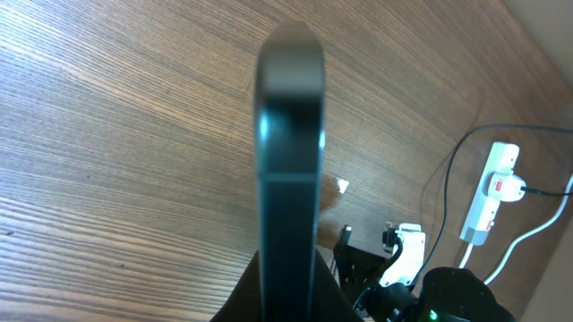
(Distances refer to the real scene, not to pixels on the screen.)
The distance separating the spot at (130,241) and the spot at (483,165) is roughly 617 mm.
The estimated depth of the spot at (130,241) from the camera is 319 mm.
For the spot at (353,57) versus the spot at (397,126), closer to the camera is the spot at (353,57).
